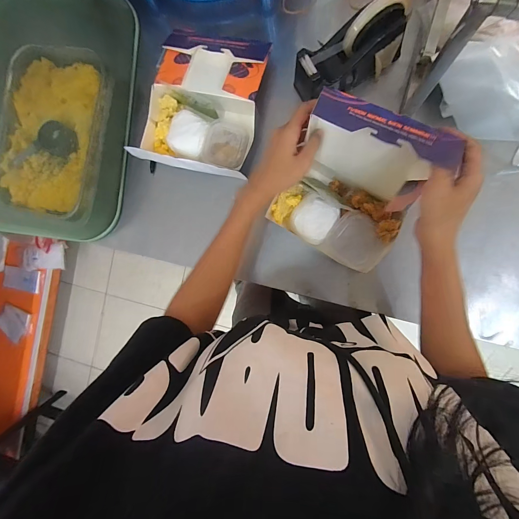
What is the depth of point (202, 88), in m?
0.460
